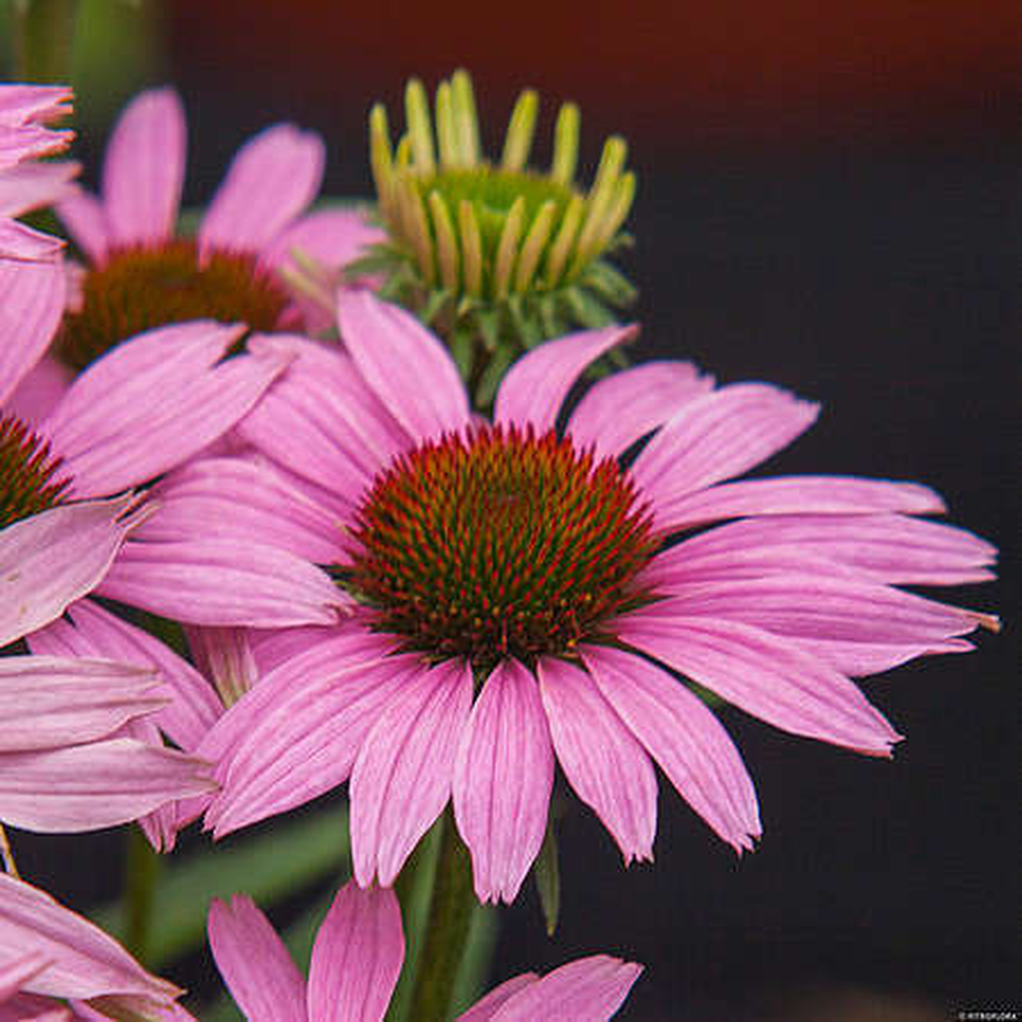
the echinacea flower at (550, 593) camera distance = 26.6 cm
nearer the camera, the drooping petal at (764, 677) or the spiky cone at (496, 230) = The drooping petal
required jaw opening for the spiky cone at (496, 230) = 3.7 cm
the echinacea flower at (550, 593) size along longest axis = 10.1 cm
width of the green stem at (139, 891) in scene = 0.4 cm
